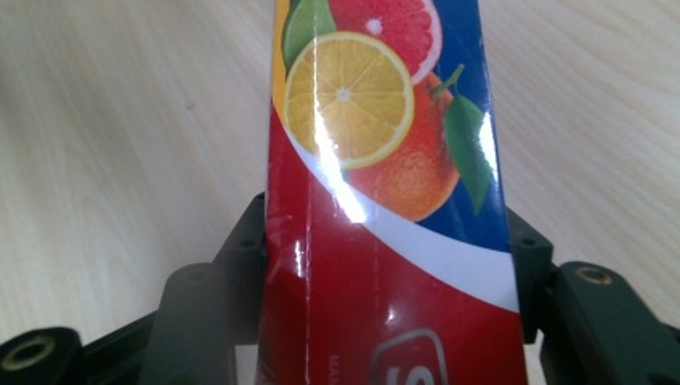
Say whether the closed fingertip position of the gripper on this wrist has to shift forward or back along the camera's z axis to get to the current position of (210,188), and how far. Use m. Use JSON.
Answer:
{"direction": "forward", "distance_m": 0.083}

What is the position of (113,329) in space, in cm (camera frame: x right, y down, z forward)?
(-11.7, 7.1, 17.8)

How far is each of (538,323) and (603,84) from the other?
0.551ft

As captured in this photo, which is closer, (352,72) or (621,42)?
(352,72)

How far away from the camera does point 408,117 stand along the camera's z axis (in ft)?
0.200

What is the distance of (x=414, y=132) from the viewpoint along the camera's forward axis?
0.060 meters

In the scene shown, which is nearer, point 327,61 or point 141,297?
point 327,61

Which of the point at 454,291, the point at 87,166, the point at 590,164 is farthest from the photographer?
the point at 87,166

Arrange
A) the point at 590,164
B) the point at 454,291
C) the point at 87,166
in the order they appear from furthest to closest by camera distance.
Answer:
the point at 87,166, the point at 590,164, the point at 454,291

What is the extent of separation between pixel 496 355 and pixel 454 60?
0.052 meters

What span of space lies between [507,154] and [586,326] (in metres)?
0.139

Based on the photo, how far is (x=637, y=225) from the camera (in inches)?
6.33

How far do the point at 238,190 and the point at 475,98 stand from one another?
0.154 meters

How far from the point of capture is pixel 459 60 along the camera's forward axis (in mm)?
64

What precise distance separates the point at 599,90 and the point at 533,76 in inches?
1.30

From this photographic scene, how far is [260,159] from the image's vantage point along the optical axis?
7.76 inches

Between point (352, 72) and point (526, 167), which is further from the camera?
point (526, 167)

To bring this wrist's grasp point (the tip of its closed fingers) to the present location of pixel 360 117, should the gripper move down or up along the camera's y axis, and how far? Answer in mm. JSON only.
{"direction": "up", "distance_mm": 20}

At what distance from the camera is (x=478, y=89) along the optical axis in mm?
63

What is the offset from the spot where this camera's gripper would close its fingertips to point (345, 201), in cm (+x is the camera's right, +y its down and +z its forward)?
(-0.8, -0.5, -5.4)

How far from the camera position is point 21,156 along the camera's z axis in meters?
0.220

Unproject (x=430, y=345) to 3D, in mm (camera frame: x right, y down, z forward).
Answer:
(15, 25, 56)

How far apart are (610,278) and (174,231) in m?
0.189

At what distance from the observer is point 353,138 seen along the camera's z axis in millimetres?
61

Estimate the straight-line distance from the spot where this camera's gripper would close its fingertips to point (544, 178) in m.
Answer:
0.112

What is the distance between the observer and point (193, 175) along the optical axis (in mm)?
200

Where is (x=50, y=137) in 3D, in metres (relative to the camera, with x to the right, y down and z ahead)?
(-0.185, -0.035, 0.222)
